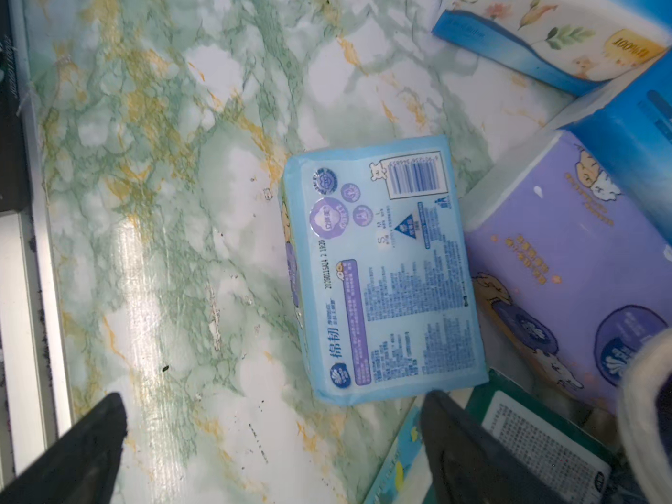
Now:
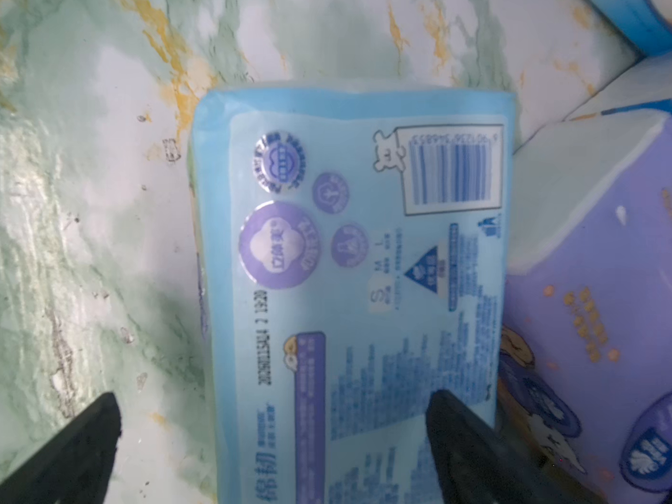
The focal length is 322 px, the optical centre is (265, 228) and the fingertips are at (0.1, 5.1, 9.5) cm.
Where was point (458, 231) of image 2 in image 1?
[423, 206]
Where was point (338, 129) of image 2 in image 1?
[351, 164]
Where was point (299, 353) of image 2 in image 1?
[344, 271]
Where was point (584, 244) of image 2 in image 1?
[513, 209]
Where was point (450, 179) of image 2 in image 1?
[413, 180]
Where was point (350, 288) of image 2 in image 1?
[366, 236]
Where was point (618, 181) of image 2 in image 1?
[532, 172]
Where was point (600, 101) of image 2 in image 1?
[546, 129]
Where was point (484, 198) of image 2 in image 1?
[436, 188]
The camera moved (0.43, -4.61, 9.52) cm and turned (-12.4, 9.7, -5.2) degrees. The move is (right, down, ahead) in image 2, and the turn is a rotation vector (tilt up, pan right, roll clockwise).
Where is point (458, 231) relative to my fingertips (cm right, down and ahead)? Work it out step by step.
Same point in image 1: (423, 206)
Lens distortion: small
With the camera's turn undone = (423, 206) rotated by (12.4, -9.7, 5.2) degrees = (368, 149)
Disparity in x = 368 - 458 = -90 px
Pixels from centre = 368 - 265 = 103 px
Depth = (focal length * move right - pixels from centre * move ahead) / disparity = (322 * 0.43 - 103 * 9.52) / (-90) = (138.46 - 980.56) / (-90) = -842.1 / (-90) = 9.4 cm
Right of the camera = (x - centre x) * depth / focal length = (458 - 265) * 9.4 / 322 = 5.6 cm
Down from the camera = (y - centre y) * depth / focal length = (231 - 228) * 9.4 / 322 = 0.1 cm
Offset = (right, down, depth) - fingertips = (5.6, 0.1, 9.4) - (0.1, 5.1, 9.5) = (5.5, -5.0, -0.1) cm
Between the fingers? no
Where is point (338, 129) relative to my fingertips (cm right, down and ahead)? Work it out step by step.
Same point in image 1: (351, 164)
Lens distortion: small, but non-square pixels can throw off triangulation
Depth ≈ 8.1 cm
Right of the camera ≈ 1.8 cm
Down from the camera ≈ -2.3 cm
Offset = (right, down, depth) - fingertips = (1.8, -2.3, 8.1) - (0.1, 5.1, 9.5) = (1.7, -7.4, -1.4) cm
Between the fingers? no
